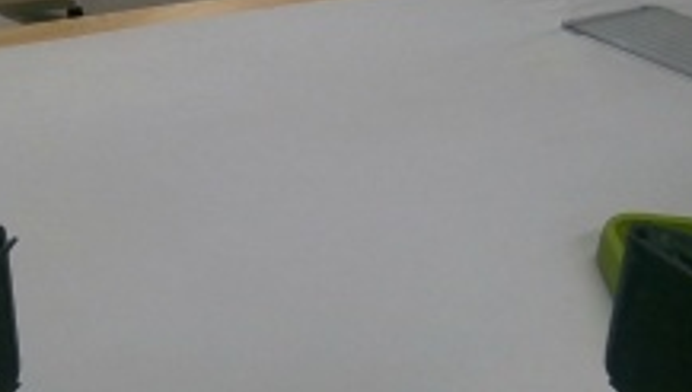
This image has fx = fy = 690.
**Question:** How far away from the viewer does pixel (279, 122) sit (cm)? Tell me briefly.
**Answer:** The depth is 33.0 centimetres.

**Question:** For pixel (467, 199) and pixel (550, 352), which is farther from the camera? Tell me briefly.
**Answer:** Pixel (467, 199) is further.

**Question:** Pixel (279, 122) and pixel (467, 199): distance (cm)? Tell me briefly.
**Answer:** Roughly 9.8 centimetres.

**Question:** Give me the range from the camera to pixel (473, 68). Give it in cm. Tell me briefly.
**Answer:** Depth: 40.7 centimetres.

